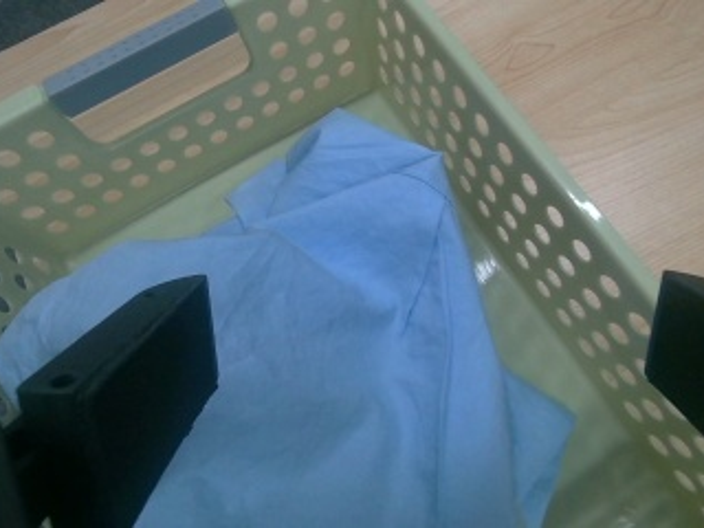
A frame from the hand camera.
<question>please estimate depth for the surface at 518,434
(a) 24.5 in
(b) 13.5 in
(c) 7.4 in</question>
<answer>c</answer>
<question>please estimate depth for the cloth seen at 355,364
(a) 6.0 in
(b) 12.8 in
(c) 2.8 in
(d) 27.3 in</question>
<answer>a</answer>
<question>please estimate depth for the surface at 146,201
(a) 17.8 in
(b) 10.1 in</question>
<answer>b</answer>
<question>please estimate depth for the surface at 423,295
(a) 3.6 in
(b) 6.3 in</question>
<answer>b</answer>
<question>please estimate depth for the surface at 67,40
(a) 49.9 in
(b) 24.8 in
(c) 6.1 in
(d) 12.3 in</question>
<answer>d</answer>
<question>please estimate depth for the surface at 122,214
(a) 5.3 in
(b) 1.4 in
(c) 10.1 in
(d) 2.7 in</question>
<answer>c</answer>
